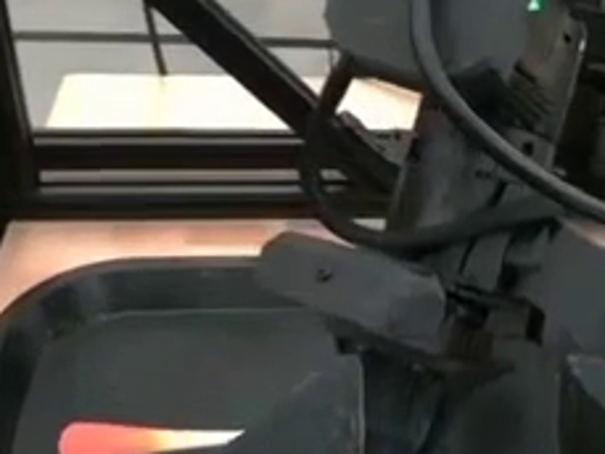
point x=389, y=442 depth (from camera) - 31.7 centimeters.
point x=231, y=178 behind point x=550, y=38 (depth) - 25.0 centimeters.
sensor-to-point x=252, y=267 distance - 46.1 centimeters.
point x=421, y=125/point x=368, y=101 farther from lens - Point x=368, y=101.
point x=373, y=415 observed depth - 31.2 centimeters.
